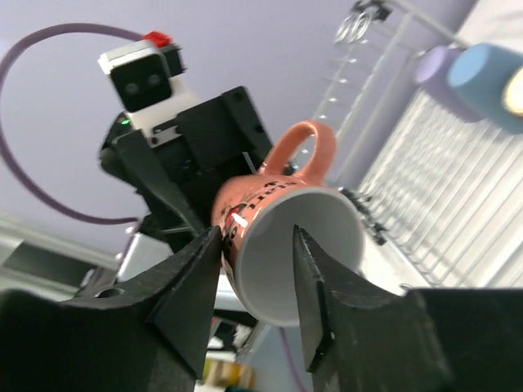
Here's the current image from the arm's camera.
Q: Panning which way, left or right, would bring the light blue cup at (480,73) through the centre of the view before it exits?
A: right
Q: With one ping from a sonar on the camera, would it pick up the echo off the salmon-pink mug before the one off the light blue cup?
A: yes
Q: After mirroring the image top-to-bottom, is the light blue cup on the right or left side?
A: right
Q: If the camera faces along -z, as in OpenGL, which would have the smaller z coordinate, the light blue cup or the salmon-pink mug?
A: the light blue cup
